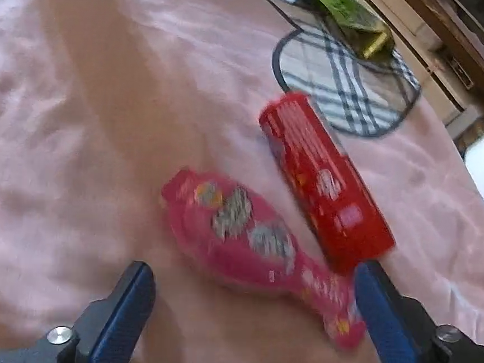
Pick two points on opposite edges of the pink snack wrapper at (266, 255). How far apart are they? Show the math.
Actual size ≈ 2.9 cm
Edges: (246, 288), (286, 225)
Size in the image = √((286 − 246)² + (288 − 225)²) = 75 px
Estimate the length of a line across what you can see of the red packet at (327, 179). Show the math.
Actual size ≈ 3.2 cm
Edges: (294, 197), (354, 165)
Size in the image = √((354 − 294)² + (197 − 165)²) = 68 px
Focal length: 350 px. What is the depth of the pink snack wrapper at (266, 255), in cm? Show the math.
Depth = focal length × actual size ÷ size in the image = 350 × 2.9 ÷ 75 = 13.5 cm
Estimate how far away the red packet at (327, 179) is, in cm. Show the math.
Depth = focal length × actual size ÷ size in the image = 350 × 3.2 ÷ 68 = 16.5 cm
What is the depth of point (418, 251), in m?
0.19
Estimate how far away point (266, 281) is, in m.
0.12
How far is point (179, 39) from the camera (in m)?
0.20
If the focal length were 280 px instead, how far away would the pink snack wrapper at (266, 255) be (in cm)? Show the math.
Depth = focal length × actual size ÷ size in the image = 280 × 2.9 ÷ 75 = 10.8 cm
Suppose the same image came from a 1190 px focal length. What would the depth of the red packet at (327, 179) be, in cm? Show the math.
Depth = focal length × actual size ÷ size in the image = 1190 × 3.2 ÷ 68 = 56.0 cm
